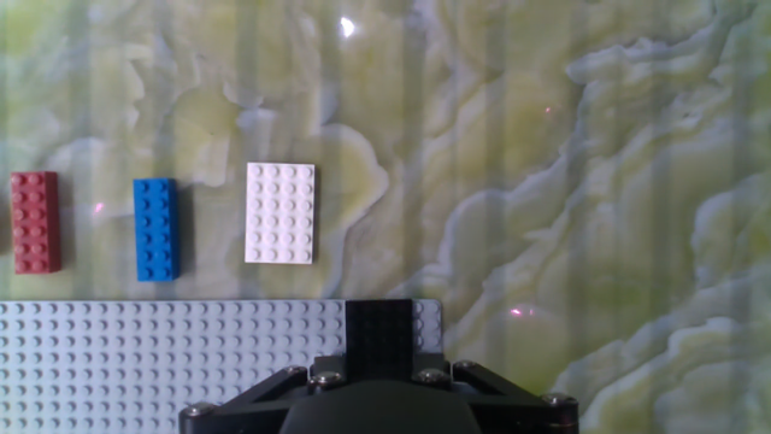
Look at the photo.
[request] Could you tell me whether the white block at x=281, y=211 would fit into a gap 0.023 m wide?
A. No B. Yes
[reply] A. No
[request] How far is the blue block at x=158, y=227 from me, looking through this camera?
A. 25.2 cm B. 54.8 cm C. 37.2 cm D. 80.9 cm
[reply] A. 25.2 cm
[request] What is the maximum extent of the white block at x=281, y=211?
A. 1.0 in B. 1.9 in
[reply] B. 1.9 in
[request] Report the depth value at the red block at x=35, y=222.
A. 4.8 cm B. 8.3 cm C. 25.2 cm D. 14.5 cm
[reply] C. 25.2 cm
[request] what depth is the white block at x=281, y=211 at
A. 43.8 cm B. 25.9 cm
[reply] B. 25.9 cm
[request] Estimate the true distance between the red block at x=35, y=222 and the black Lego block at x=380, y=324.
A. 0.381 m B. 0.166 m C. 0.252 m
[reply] B. 0.166 m
